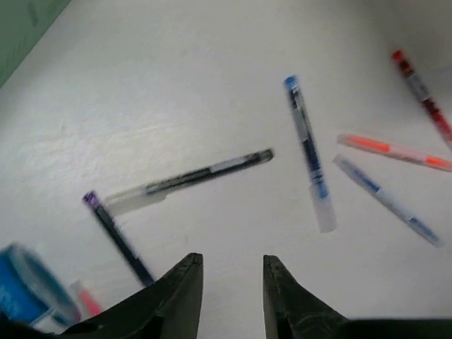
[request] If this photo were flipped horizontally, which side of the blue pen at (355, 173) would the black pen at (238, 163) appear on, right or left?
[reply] Right.
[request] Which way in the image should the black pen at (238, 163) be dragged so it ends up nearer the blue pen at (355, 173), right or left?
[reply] Right.
